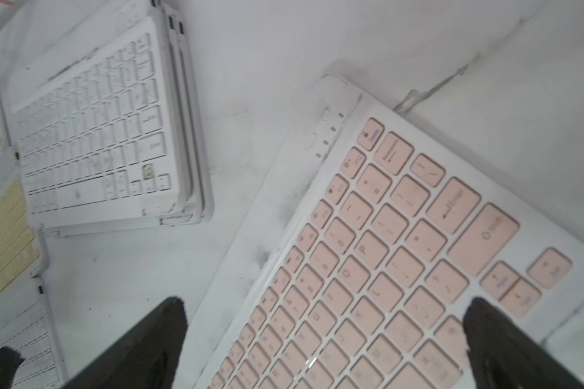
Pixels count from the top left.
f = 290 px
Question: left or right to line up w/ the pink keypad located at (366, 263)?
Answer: right

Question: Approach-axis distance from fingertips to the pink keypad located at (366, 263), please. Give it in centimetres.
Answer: 5

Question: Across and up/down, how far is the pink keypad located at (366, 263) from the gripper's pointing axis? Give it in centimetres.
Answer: right 2 / down 3

